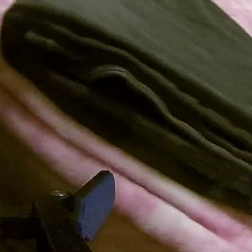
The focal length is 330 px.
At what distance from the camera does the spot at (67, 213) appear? Approximately 8.7 centimeters.
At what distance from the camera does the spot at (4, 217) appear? Approximately 8.3 centimeters.
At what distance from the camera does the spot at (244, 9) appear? Approximately 56.7 centimeters.
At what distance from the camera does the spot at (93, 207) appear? Approximately 10.4 centimeters.
